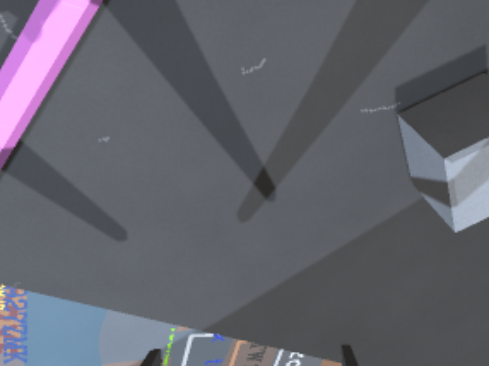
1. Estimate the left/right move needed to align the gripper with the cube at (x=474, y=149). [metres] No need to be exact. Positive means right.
+0.06
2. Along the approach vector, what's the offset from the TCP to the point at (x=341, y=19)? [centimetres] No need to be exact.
2
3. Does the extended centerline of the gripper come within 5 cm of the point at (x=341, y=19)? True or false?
False.
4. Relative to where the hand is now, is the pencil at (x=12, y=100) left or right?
left
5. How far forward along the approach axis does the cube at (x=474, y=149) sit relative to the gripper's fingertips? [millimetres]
15
